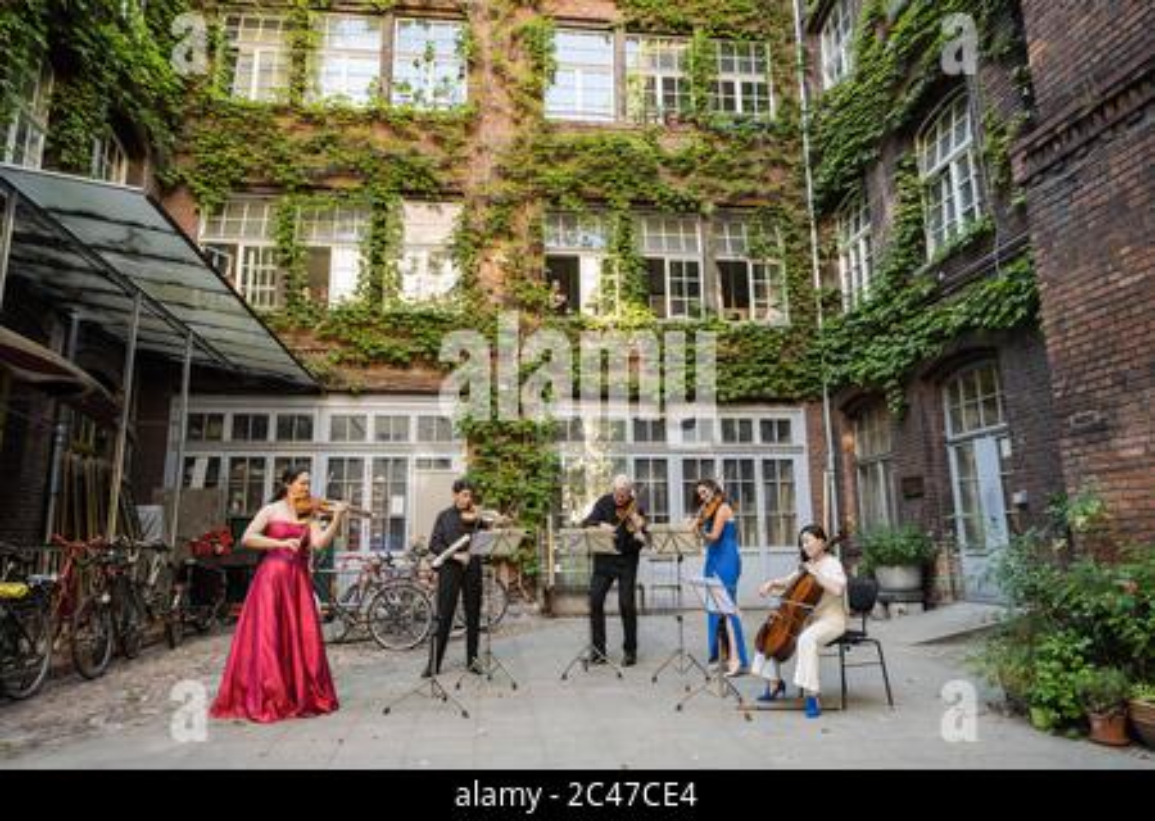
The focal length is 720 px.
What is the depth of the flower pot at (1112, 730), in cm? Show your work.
Endpoints: (1088, 730), (1129, 730)
Real size: about 23.7 cm
Apparent size = 1129 - 1088 = 41 px
Distance from the camera = focal length * real size / apparent size = 720 * 23.7 / 41 = 416.2 cm
